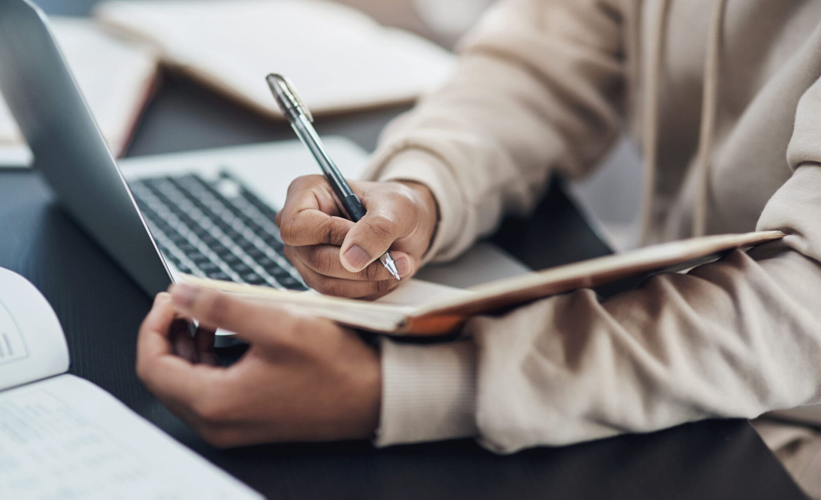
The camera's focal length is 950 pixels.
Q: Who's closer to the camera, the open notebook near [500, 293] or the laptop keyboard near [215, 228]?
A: The open notebook.
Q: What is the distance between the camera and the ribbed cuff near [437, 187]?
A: ~53.7 centimeters.
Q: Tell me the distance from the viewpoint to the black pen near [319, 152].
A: ~48.9 centimeters.
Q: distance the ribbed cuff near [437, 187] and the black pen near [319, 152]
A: ~8.0 centimeters.
